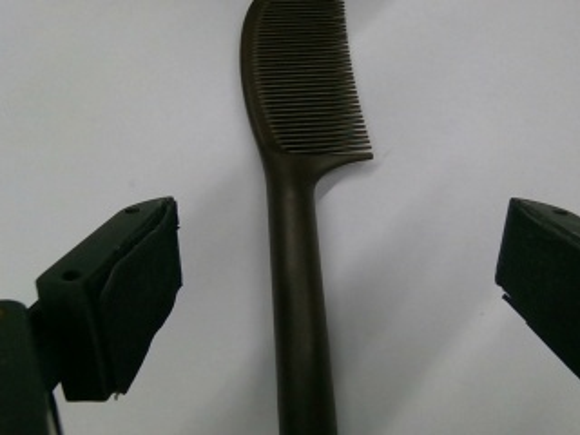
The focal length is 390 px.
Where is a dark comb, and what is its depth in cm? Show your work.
Pixel: (296, 64)
Opposite edges: (245, 89), (350, 69)
Size in pixels = √((350 − 245)² + (89 − 69)²) = 107 px
Actual size ≈ 4.9 cm
Distance from the camera = focal length × actual size ÷ size in pixels = 390 × 4.9 ÷ 107 = 17.9 cm
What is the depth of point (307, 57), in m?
0.18
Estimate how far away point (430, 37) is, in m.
0.19
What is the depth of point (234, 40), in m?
0.19
